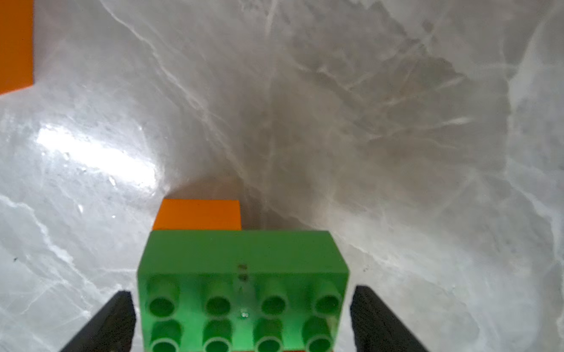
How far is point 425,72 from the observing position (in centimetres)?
11.2

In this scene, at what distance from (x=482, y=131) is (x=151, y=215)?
138mm

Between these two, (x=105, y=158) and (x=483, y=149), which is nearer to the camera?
(x=105, y=158)

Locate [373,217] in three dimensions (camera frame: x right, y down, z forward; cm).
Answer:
(3.9, 1.6, 13.6)

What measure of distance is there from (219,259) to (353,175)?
0.214 ft

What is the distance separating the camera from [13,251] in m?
0.11

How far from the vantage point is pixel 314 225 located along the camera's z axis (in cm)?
13.3

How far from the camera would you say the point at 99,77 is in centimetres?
9.0

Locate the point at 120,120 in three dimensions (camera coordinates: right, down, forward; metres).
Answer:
(-0.060, -0.019, 0.097)

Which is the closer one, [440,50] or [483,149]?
[440,50]

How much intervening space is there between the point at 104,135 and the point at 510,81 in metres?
0.15

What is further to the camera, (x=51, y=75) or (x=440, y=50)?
(x=440, y=50)

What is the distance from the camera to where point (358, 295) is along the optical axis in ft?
0.34

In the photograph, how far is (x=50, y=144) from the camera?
96 mm

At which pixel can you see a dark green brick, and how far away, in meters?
(241, 266), 0.088 meters

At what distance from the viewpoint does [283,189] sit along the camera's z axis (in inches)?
4.82

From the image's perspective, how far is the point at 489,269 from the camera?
0.529ft

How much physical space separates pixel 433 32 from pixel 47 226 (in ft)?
0.55
